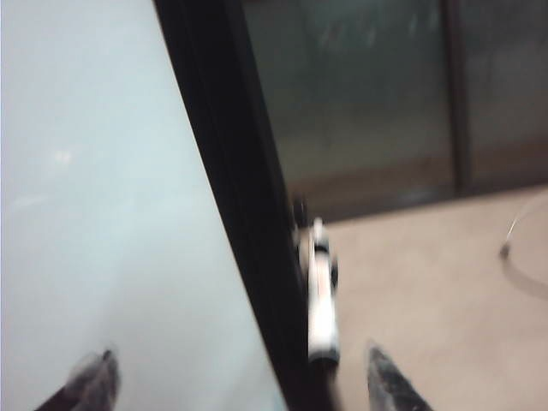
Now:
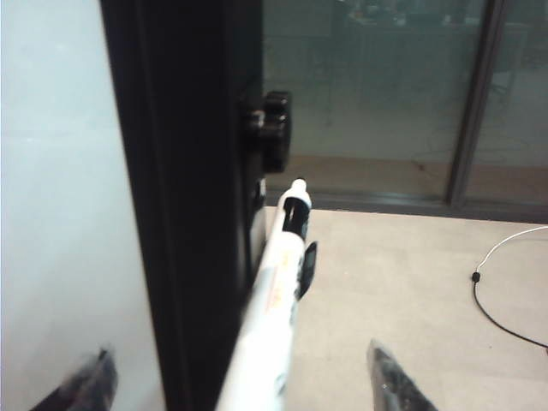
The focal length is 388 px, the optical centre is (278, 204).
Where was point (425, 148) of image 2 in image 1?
[425, 143]
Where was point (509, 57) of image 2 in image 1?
[480, 43]
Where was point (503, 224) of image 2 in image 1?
[519, 194]
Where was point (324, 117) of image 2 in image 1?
[324, 139]
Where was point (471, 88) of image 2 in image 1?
[452, 79]
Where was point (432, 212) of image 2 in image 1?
[448, 200]
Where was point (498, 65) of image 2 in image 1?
[471, 53]
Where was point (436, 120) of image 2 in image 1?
[428, 115]
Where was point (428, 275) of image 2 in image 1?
[459, 260]
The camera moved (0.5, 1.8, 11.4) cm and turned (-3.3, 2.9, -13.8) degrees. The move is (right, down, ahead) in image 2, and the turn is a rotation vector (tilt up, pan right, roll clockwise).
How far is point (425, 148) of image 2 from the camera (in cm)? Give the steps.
Same point in image 1: (425, 143)
Lens distortion: small
With the camera's turn undone = (425, 143) rotated by (3.3, -2.9, 13.8) degrees = (417, 156)
Disparity in x = 417 − 425 = -8 px, too small to triangulate
Depth ≈ 165.7 cm
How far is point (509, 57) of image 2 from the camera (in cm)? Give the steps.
Same point in image 1: (480, 43)
Lens distortion: small
With the camera's turn undone = (480, 43) rotated by (3.3, -2.9, 13.8) degrees = (495, 72)
Disparity in y = 72 − 57 = 15 px
Pixels from centre = 72 − 204 = -132 px
Depth = (focal length × move down − pixels from centre × move ahead) / disparity = (388 × 1.8 − (-132) × 11.4) / 15 = (698.4 − (-1504.8)) / 15 = 2203.2 / 15 = 146.9 cm
